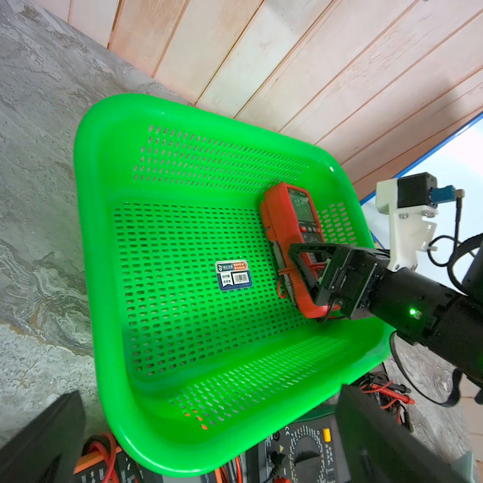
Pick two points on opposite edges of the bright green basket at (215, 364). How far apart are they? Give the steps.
True span ≈ 25.9 cm
Edge pixels: (218, 115), (253, 444)
Apparent span = √((253 − 218)² + (444 − 115)²) = 331 px
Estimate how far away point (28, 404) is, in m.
0.202
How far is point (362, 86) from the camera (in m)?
0.381
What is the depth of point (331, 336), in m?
0.355
